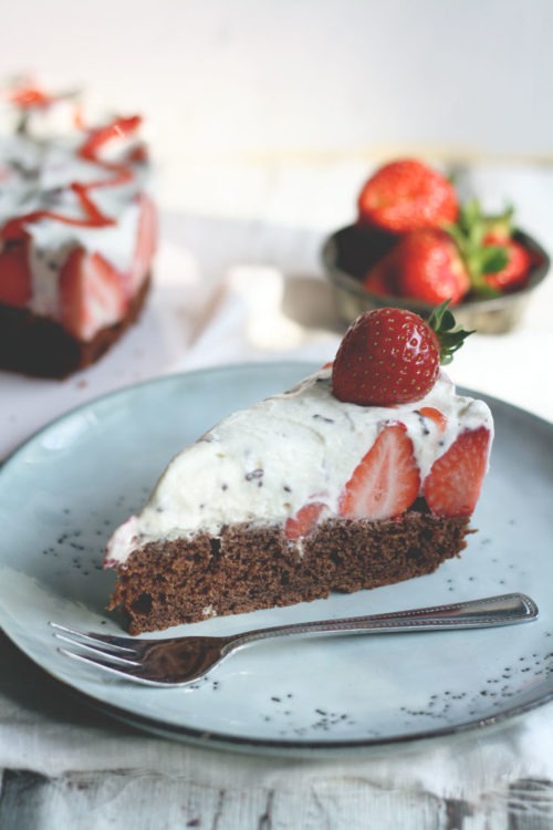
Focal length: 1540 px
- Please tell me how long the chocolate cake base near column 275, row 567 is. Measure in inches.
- It's 4.5 inches long.
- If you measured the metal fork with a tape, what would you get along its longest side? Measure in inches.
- I'd put the metal fork at 5.6 inches.
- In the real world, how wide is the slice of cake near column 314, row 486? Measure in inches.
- 2.7 inches, roughly.
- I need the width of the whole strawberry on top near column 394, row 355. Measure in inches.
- Approximately 1.2 inches.
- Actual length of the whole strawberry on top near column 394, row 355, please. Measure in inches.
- around 1.7 inches
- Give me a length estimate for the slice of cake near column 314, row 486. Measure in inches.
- close to 5.2 inches
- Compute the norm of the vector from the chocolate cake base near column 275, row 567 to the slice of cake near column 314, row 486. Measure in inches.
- Roughly 1.2 inches.
